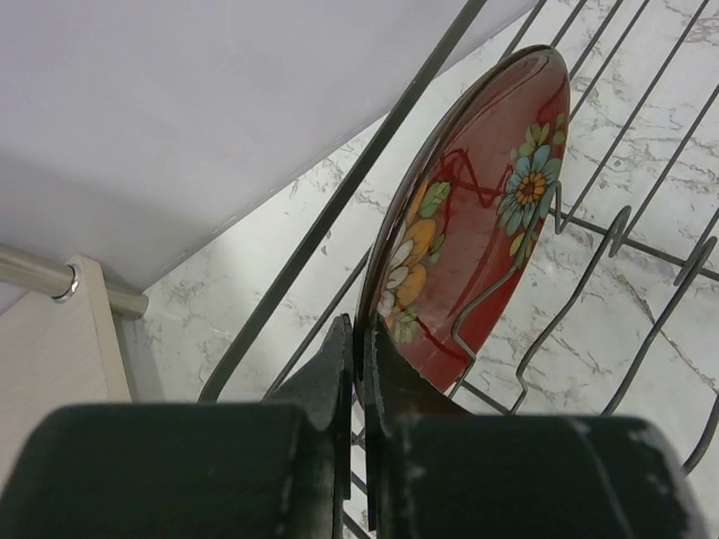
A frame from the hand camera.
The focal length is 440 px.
Distance of pixel <10, 430> from the lens (millimetres)?
300
how far away is pixel <643, 67> from the camera in this shot
Answer in millimetres.
279
Distance from pixel <410, 463> to pixel <633, 166> (millimetres)?
286
Relative to the camera, is pixel <633, 166> nearer than pixel <410, 463>? Write 1 for yes and 0 for no.
0
depth of pixel <297, 247>
Answer in millimetres.
338
What's the distance to pixel <193, 362> from the camera position (millimetres)?
340
